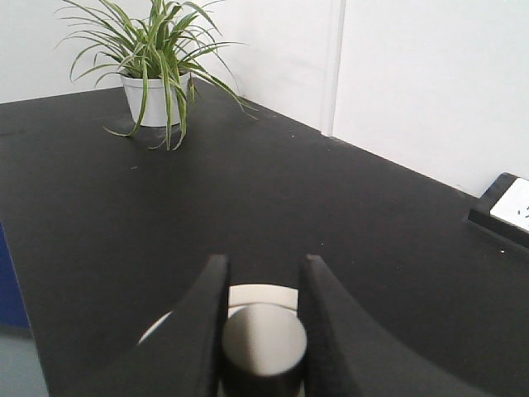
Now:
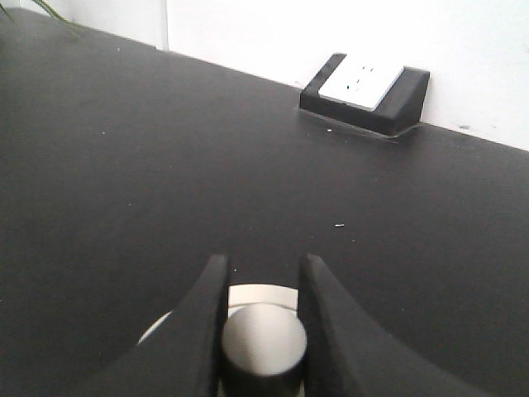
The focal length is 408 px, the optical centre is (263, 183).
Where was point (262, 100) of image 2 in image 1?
[432, 207]
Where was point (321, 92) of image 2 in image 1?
[492, 212]
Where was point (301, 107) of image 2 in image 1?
[470, 219]
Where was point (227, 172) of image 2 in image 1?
[430, 296]
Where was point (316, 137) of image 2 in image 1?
[492, 259]
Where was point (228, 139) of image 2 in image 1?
[418, 256]
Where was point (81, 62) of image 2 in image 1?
[271, 152]
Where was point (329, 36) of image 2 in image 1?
[497, 156]
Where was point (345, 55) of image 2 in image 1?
[515, 178]
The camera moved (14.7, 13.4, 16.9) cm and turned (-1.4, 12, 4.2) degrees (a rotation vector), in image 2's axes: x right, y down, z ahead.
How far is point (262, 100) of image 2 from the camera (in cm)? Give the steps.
In image 1: (432, 207)
Lens distortion: small
Without the rotation = (432, 207) rotated by (1.4, -12, -4.2) degrees = (339, 187)
Parallax in y = 187 − 100 = 87 px
Pixels from centre = 187 − 183 = 4 px
Depth = (focal length × move down − pixels from centre × move ahead) ÷ parallax = (408 × 13.4 − 4 × 16.9) ÷ 87 = (5467.2 − 67.6) ÷ 87 = 5399.6 ÷ 87 = 62.1 cm
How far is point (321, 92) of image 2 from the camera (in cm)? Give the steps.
In image 1: (492, 212)
Lens distortion: small
Without the rotation = (492, 212) rotated by (1.4, -12, -4.2) degrees = (391, 187)
Parallax in y = 187 − 92 = 95 px
Pixels from centre = 187 − 183 = 4 px
Depth = (focal length × move down − pixels from centre × move ahead) ÷ parallax = (408 × 13.4 − 4 × 16.9) ÷ 95 = (5467.2 − 67.6) ÷ 95 = 5399.6 ÷ 95 = 56.8 cm
